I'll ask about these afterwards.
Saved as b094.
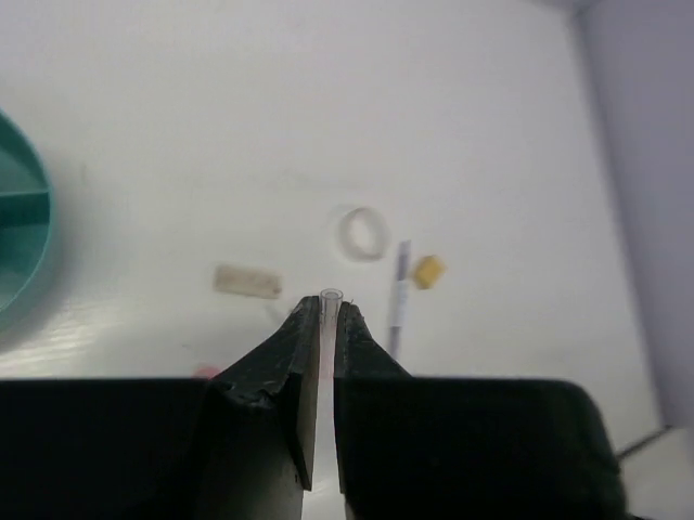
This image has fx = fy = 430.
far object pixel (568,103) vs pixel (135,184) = Pixel (568,103)
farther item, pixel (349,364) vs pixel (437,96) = Pixel (437,96)
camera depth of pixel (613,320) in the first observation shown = 69cm
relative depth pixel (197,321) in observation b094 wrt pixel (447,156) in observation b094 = -21cm
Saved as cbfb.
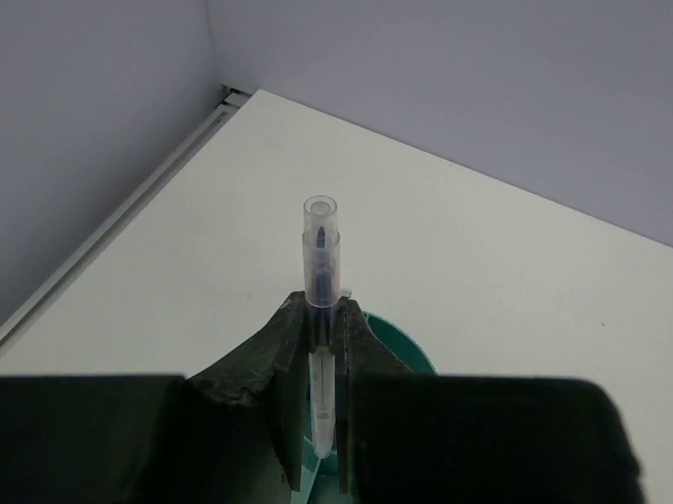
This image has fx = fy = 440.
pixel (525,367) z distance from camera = 41cm
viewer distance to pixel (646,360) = 42cm
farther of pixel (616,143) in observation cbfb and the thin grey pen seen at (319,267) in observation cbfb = Pixel (616,143) in observation cbfb
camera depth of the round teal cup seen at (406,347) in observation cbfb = 32cm
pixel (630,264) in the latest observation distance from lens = 49cm
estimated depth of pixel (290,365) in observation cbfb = 9cm
